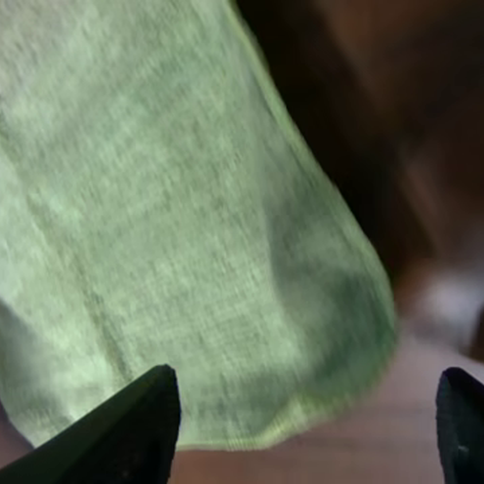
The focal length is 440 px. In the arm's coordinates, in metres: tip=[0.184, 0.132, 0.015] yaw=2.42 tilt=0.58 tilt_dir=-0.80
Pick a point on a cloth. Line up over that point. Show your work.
Cloth: pixel (151, 239)
Where the gripper would land: (357, 341)
Error right in the picture: about -0.082 m
Error up in the picture: about 0.010 m
Picture right, in the arm's axes = (cos(yaw), sin(yaw)) = (cos(2.42), sin(2.42)) = (-0.751, 0.661)
Picture up, in the arm's axes = (-sin(yaw), cos(yaw)) = (-0.661, -0.751)
Move = error right * picture right + error up * picture up = -0.082 * (-0.751, 0.661) + 0.010 * (-0.661, -0.751) = (0.055, -0.062) m
Goal = tip + move = (0.184, 0.132) + (0.055, -0.062) = (0.239, 0.070) m
Distance to move = sqrt(0.055^2 + (-0.062)^2) = 0.083 m
Already lined up (within 0.02 m)? 0.083 >= 0.02, so no
